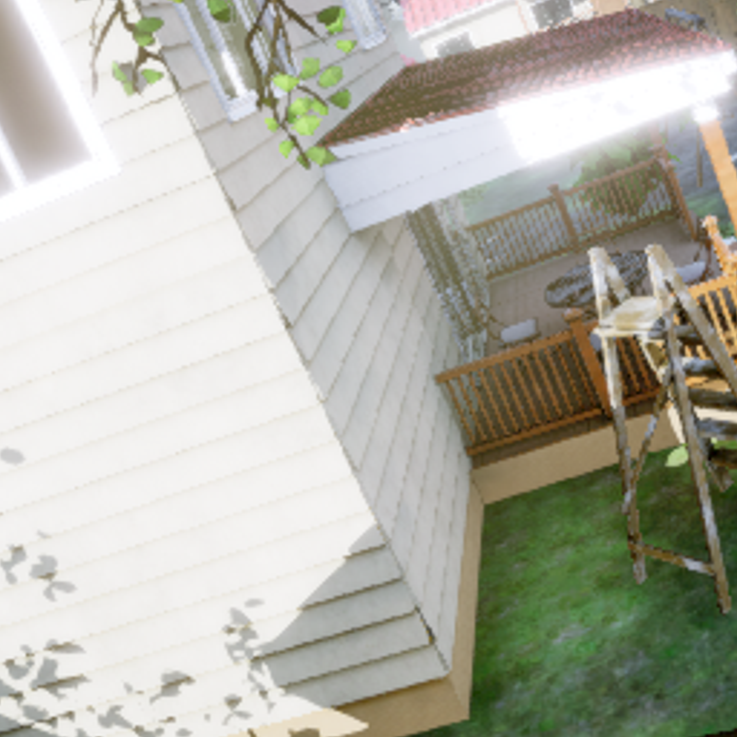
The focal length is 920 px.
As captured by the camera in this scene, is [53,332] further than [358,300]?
No

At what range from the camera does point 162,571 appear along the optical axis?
6.34m

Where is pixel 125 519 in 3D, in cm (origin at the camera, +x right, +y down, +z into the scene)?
(-152, 90, 623)

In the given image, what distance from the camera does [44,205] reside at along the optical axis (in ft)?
17.8

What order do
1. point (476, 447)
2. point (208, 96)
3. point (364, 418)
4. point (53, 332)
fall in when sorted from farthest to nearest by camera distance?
point (476, 447)
point (364, 418)
point (53, 332)
point (208, 96)

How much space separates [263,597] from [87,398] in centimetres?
169

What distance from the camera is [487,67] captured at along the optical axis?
935cm

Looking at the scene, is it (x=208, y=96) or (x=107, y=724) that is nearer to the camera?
(x=208, y=96)

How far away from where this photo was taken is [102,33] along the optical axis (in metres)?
4.50

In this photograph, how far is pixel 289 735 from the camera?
22.2ft

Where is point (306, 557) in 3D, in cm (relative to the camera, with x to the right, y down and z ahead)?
(-37, 113, 612)

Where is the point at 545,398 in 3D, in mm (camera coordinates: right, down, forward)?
(1735, 254, 9088)

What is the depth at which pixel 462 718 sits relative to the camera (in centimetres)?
648

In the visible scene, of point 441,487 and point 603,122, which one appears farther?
point 441,487

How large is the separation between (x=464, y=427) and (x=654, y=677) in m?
2.96

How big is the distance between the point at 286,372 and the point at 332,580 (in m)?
1.41

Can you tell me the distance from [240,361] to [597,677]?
9.99 ft

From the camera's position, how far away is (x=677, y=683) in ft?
19.4

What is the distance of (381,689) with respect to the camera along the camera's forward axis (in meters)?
6.45

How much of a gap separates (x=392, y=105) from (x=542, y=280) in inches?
174

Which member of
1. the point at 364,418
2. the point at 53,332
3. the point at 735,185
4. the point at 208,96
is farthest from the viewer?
the point at 735,185

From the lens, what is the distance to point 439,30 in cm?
4245

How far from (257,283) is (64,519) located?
211 cm
